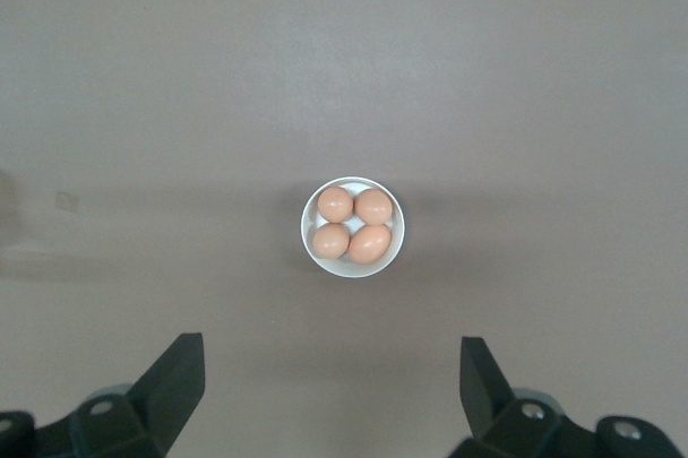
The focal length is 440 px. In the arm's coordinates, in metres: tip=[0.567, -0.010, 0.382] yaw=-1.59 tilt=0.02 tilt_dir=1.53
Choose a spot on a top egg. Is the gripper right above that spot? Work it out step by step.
Top egg: at (335, 202)
Where the gripper would land: (359, 206)
Offset right in the image ≈ -0.027 m
Offset up in the image ≈ 0.005 m
Image right, in the arm's axes = (cos(yaw), sin(yaw)) = (cos(-1.59), sin(-1.59)) = (-0.019, -1.000)
Image up, in the arm's axes = (-sin(yaw), cos(yaw)) = (1.000, -0.019)
Move = offset right * image right + offset up * image up = -0.027 * (-0.019, -1.000) + 0.005 * (1.000, -0.019) = (0.006, 0.027) m
Target = tip + move = (0.567, -0.010) + (0.006, 0.027) = (0.573, 0.017) m
Distance to move = sqrt(0.006^2 + 0.027^2) = 0.028 m
Lined up (within 0.02 m)? 0.028 >= 0.02, so no
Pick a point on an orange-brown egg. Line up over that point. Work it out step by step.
Orange-brown egg: at (330, 240)
Where the gripper would land: (359, 206)
Offset right in the image ≈ -0.033 m
Offset up in the image ≈ -0.038 m
Image right, in the arm's axes = (cos(yaw), sin(yaw)) = (cos(-1.59), sin(-1.59)) = (-0.019, -1.000)
Image up, in the arm's axes = (-sin(yaw), cos(yaw)) = (1.000, -0.019)
Move = offset right * image right + offset up * image up = -0.033 * (-0.019, -1.000) + (-0.038) * (1.000, -0.019) = (-0.037, 0.034) m
Target = tip + move = (0.567, -0.010) + (-0.037, 0.034) = (0.530, 0.024) m
Distance to move = sqrt((-0.037)^2 + 0.034^2) = 0.050 m
Lined up to begin with (within 0.02 m)? 0.050 >= 0.02, so no
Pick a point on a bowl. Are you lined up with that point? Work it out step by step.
Bowl: at (341, 266)
Where the gripper would land: (359, 206)
Offset right in the image ≈ -0.023 m
Offset up in the image ≈ -0.072 m
Image right, in the arm's axes = (cos(yaw), sin(yaw)) = (cos(-1.59), sin(-1.59)) = (-0.019, -1.000)
Image up, in the arm's axes = (-sin(yaw), cos(yaw)) = (1.000, -0.019)
Move = offset right * image right + offset up * image up = -0.023 * (-0.019, -1.000) + (-0.072) * (1.000, -0.019) = (-0.072, 0.024) m
Target = tip + move = (0.567, -0.010) + (-0.072, 0.024) = (0.495, 0.014) m
Distance to move = sqrt((-0.072)^2 + 0.024^2) = 0.076 m
Lined up (within 0.02 m)? 0.076 >= 0.02, so no
